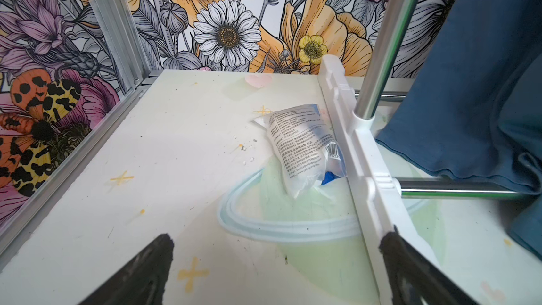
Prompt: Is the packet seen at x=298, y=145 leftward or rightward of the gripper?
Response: right

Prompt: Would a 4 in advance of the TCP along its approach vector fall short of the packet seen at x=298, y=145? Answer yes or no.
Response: yes

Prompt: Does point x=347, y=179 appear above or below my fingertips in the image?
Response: above

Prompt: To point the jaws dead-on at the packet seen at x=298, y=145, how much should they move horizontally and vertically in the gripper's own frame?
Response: right by 0.8 in, then down by 1.6 in

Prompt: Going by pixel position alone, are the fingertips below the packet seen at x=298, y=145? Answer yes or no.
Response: yes

